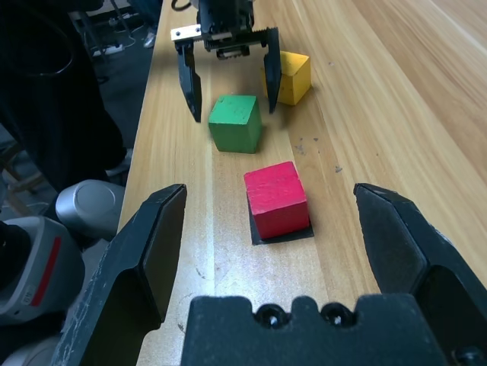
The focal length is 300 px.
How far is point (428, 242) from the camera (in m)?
0.082
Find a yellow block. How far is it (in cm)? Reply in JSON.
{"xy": [294, 65], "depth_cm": 31.4}
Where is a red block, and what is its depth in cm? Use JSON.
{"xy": [276, 194], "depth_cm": 22.3}
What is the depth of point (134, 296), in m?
0.085
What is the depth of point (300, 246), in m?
0.235
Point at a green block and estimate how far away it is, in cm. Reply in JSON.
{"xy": [236, 123], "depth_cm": 27.9}
